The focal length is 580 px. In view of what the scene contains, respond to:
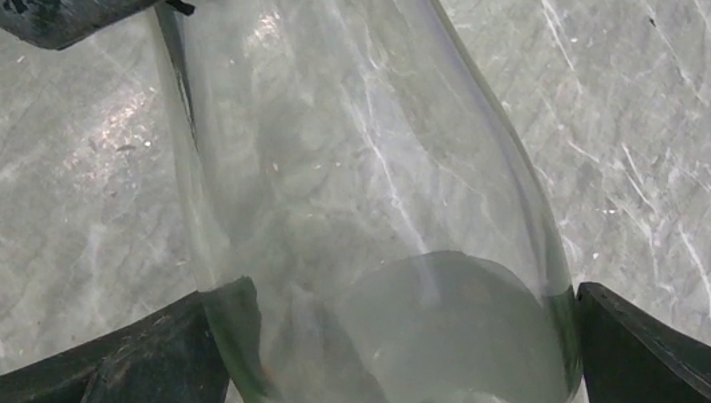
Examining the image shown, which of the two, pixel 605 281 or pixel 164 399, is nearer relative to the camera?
pixel 164 399

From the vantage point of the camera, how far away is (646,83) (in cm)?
31.6

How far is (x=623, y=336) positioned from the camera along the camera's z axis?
0.336 feet

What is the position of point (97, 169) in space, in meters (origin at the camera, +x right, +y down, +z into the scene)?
(-0.104, -0.013, 0.250)

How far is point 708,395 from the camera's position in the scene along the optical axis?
2.76 inches

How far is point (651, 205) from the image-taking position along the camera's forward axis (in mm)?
301

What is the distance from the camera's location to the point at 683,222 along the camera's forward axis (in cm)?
30.3

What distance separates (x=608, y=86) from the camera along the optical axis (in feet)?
1.017

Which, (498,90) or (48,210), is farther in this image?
(498,90)

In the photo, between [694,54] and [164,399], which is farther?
[694,54]

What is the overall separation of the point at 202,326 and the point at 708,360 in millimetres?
99

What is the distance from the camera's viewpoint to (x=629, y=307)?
0.368 ft

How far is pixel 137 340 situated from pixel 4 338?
0.158m

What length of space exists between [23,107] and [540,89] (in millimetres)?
236

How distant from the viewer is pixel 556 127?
0.978 feet

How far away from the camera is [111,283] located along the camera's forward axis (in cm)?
24.2

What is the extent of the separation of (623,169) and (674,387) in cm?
24.7

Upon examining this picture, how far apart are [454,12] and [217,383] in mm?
230

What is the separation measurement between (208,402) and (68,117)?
6.62 inches

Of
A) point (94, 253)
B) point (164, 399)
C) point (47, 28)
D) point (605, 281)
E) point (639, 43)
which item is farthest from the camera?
point (639, 43)

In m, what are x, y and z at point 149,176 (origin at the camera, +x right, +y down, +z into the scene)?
(-0.084, -0.010, 0.254)

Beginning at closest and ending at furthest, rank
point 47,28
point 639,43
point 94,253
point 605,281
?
1. point 47,28
2. point 94,253
3. point 605,281
4. point 639,43

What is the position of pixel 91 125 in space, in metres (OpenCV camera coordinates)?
(-0.107, -0.031, 0.254)
